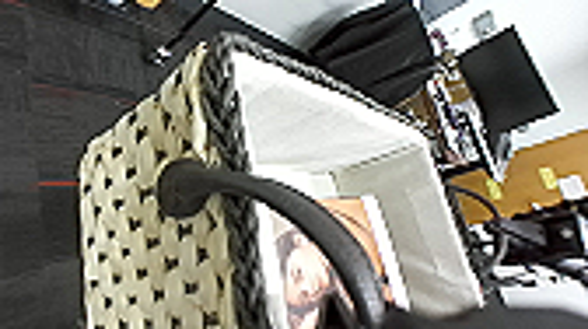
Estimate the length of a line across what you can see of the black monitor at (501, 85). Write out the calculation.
Real span ≈ 54.2 cm
Endpoints: (480, 46), (522, 123)
Apparent span = √((522 − 480)² + (123 − 46)²) = 88 px
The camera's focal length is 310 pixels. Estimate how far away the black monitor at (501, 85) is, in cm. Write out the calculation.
Depth = focal length × real span ÷ apparent span = 310 × 54.2 ÷ 88 = 190.9 cm
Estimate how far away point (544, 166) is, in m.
4.027
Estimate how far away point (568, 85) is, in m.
3.416
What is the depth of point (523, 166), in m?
4.173
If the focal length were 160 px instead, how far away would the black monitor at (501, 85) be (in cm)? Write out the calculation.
Depth = focal length × real span ÷ apparent span = 160 × 54.2 ÷ 88 = 98.5 cm
